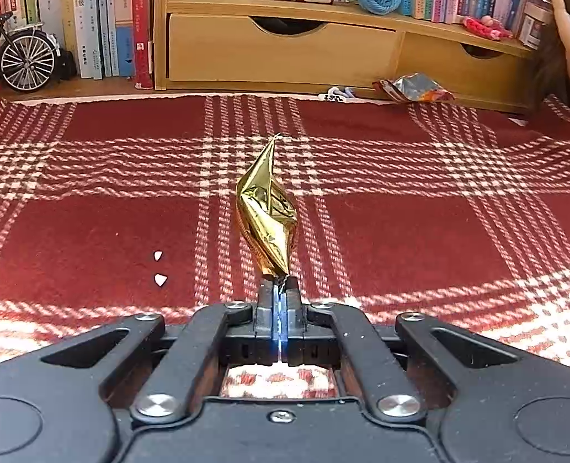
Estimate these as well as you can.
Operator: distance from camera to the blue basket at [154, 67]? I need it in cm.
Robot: Not in this picture.
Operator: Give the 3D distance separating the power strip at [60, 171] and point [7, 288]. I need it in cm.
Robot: No power strip visible.
Operator: How far does the camera sit from point [133, 121]? I need it in cm.
Robot: Approximately 32.5 cm.
Operator: Along the viewing direction, how far away is the wooden drawer shelf at [284, 51]? I need it in cm.
Robot: Approximately 38.5 cm.
